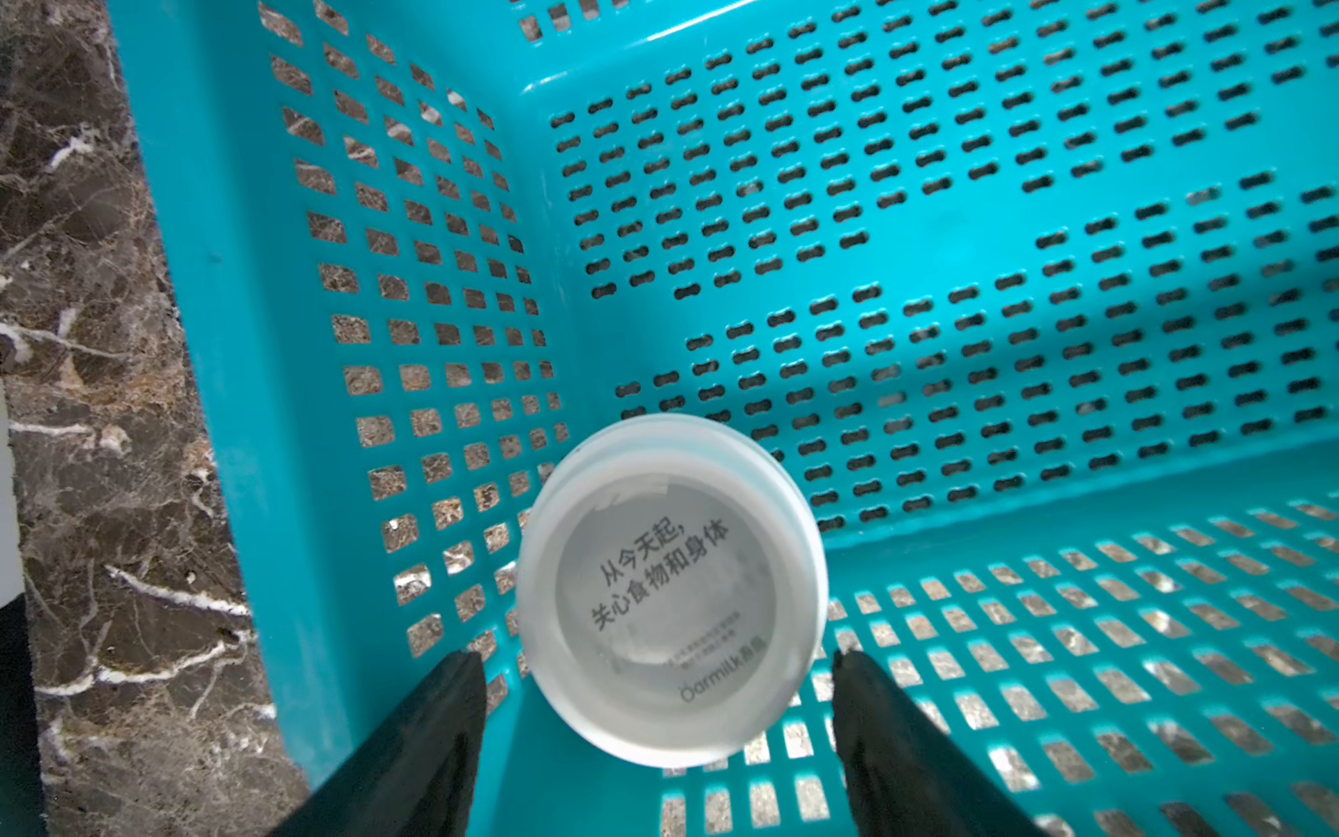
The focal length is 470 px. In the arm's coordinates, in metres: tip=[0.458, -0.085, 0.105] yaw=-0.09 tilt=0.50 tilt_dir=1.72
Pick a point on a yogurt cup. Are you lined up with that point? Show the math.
Yogurt cup: at (671, 568)
Spot straight below the gripper: (665, 640)
Error right in the image: about 0.002 m
Error up in the image: about 0.015 m
Image right, in the arm's axes = (cos(yaw), sin(yaw)) = (cos(-0.09), sin(-0.09)) = (0.996, -0.090)
Image up, in the arm's axes = (-sin(yaw), cos(yaw)) = (0.090, 0.996)
Move = error right * image right + error up * image up = 0.002 * (0.996, -0.090) + 0.015 * (0.090, 0.996) = (0.003, 0.015) m
Target = tip + move = (0.458, -0.085) + (0.003, 0.015) = (0.461, -0.070) m
Distance to move = sqrt(0.003^2 + 0.015^2) = 0.015 m
Lined up (within 0.02 m)? 0.015 < 0.02, so yes
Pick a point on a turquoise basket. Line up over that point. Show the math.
Turquoise basket: at (955, 239)
Spot straight below the gripper: (665, 640)
Error right in the image: about 0.093 m
Error up in the image: about 0.104 m
Image right, in the arm's axes = (cos(yaw), sin(yaw)) = (cos(-0.09), sin(-0.09)) = (0.996, -0.090)
Image up, in the arm's axes = (-sin(yaw), cos(yaw)) = (0.090, 0.996)
Move = error right * image right + error up * image up = 0.093 * (0.996, -0.090) + 0.104 * (0.090, 0.996) = (0.102, 0.095) m
Target = tip + move = (0.458, -0.085) + (0.102, 0.095) = (0.560, 0.010) m
Distance to move = sqrt(0.102^2 + 0.095^2) = 0.139 m
Already lined up (within 0.02 m)? 0.139 >= 0.02, so no
